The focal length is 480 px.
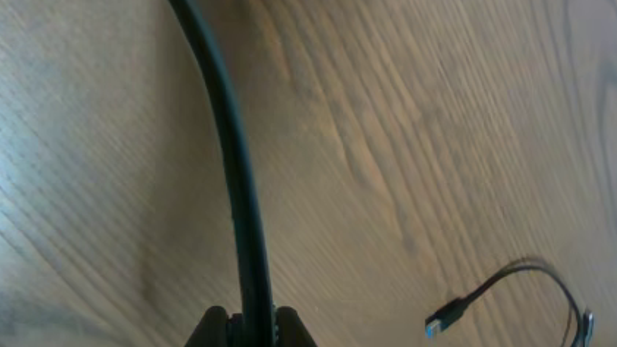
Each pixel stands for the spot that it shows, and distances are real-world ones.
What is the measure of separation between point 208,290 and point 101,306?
6.7 cm

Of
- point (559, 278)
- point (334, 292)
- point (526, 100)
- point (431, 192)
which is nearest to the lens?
point (334, 292)

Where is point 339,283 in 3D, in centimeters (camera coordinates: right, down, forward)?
(2.2, 8.2, 36.0)

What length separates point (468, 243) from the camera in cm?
42.1

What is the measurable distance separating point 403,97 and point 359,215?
91 mm

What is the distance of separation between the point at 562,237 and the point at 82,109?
44.6cm

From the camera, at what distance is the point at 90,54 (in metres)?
0.237

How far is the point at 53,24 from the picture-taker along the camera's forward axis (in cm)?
22.4

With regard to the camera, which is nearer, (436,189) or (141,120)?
(141,120)

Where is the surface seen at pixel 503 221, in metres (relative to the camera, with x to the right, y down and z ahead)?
(0.168, 0.042, 0.436)

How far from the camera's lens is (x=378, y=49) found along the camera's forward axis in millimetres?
327

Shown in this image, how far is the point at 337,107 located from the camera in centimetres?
32.2

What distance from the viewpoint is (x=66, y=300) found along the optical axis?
0.262 metres

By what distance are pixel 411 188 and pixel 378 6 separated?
0.136m

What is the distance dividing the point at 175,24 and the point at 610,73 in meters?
0.399

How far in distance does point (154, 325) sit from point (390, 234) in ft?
0.608

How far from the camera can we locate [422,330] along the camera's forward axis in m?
0.420

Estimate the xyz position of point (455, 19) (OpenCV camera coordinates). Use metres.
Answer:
(0.104, -0.111, 0.353)

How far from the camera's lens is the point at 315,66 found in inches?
12.05

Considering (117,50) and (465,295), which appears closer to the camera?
(117,50)

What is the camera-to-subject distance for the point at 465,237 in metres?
0.417

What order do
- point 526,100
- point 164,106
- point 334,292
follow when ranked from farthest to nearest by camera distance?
1. point 526,100
2. point 334,292
3. point 164,106

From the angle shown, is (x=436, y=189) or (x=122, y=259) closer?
(x=122, y=259)
